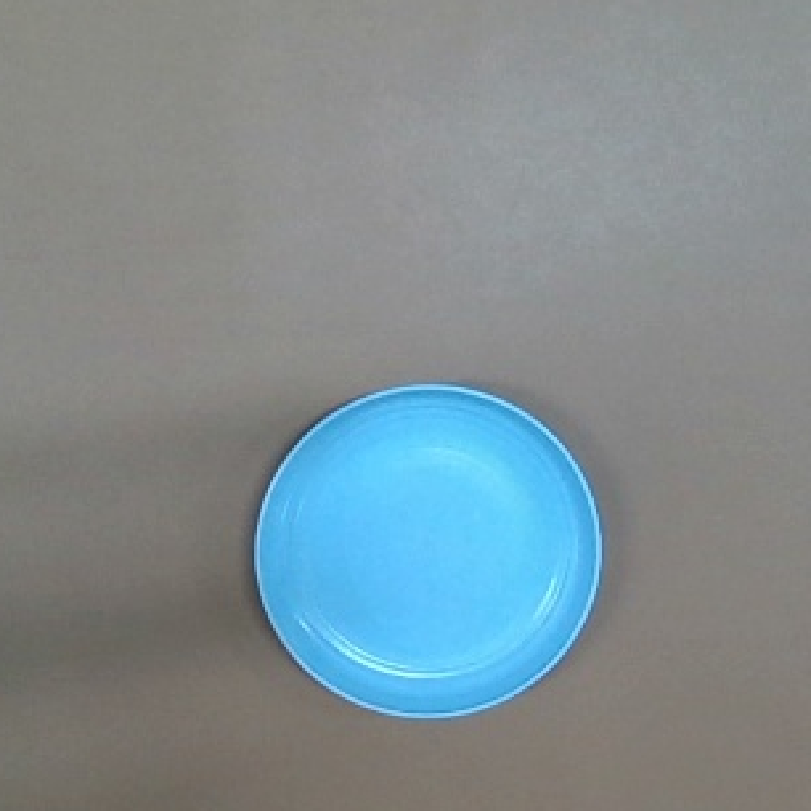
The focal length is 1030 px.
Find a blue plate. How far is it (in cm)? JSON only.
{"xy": [430, 547], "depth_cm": 60.6}
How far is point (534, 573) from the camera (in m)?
0.610
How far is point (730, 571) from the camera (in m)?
0.617
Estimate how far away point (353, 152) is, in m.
0.564
